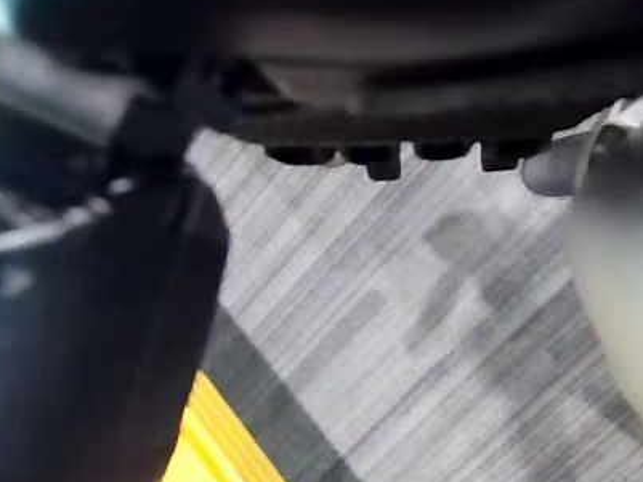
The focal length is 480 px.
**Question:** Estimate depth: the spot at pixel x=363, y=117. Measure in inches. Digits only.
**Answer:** 2.7

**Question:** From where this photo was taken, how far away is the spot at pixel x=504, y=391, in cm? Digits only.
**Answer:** 60.7

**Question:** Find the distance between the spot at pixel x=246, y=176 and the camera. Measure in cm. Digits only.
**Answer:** 74.7

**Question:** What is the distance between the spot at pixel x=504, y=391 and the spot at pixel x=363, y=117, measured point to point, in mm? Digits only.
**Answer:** 623

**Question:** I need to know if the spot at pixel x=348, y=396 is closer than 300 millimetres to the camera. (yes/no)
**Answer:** no

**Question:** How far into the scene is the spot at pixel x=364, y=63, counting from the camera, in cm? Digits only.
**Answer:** 5.5

